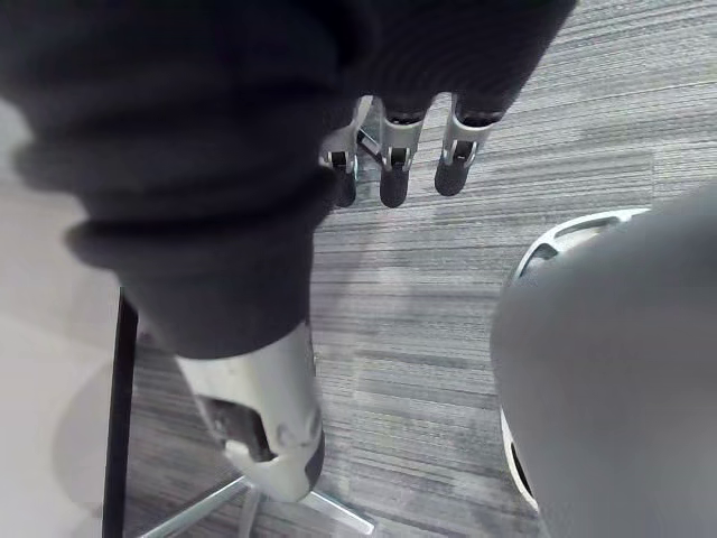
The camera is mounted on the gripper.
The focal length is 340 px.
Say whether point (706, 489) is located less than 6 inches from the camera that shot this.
Yes
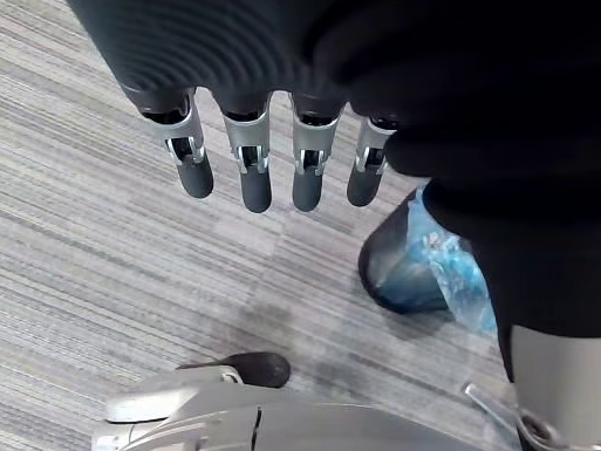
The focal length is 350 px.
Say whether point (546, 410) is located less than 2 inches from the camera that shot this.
No
